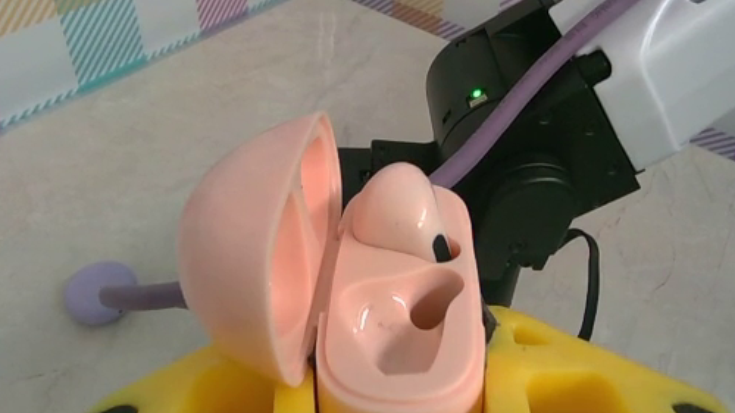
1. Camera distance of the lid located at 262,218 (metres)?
Its depth is about 0.063 m.
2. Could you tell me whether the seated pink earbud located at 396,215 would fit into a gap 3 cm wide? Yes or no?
yes
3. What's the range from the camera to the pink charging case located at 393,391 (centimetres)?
It's about 6.1 cm away.
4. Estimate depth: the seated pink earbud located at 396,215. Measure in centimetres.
Close to 8.2 cm.
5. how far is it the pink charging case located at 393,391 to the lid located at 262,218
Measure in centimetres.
They're about 2.3 cm apart.
